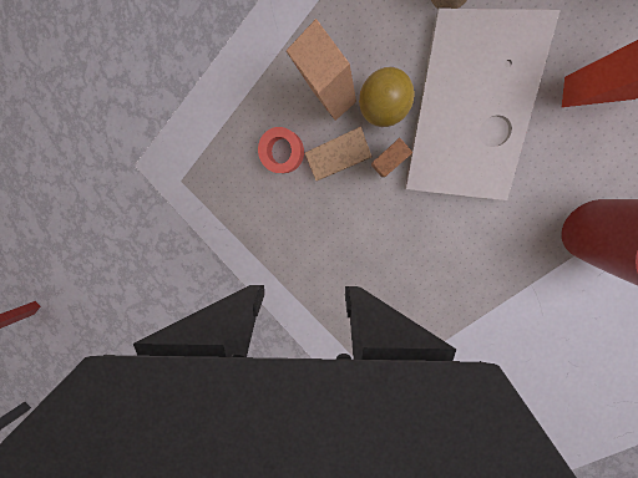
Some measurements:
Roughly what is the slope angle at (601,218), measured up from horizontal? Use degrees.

87°

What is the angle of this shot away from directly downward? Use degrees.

17°

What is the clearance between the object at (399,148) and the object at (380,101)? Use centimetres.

2 centimeters

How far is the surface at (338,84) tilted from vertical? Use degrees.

1°

